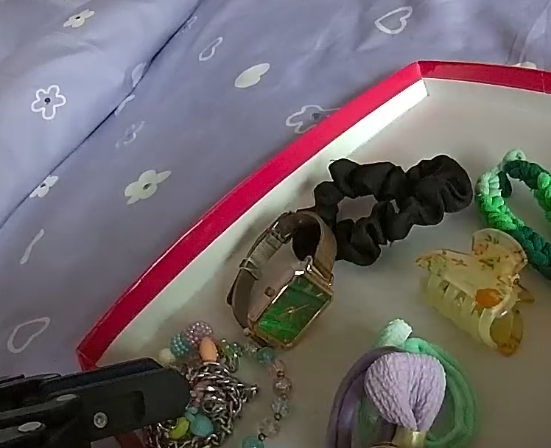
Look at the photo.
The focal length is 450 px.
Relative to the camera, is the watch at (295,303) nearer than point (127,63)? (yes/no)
yes
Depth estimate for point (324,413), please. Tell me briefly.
149 millimeters, roughly.
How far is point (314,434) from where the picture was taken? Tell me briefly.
I'd estimate 145 millimeters.
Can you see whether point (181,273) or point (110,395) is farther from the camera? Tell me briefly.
Point (181,273).
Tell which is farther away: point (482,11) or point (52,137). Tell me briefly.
Point (52,137), I'd say.
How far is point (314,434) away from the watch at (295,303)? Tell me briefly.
~53 millimeters
